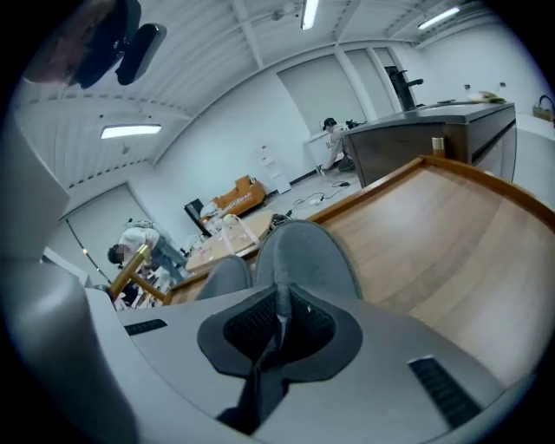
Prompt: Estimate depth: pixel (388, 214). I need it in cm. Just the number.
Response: 14.5

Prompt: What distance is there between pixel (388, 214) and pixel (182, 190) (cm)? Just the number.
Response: 421.5

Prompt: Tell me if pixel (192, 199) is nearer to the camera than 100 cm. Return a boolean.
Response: False

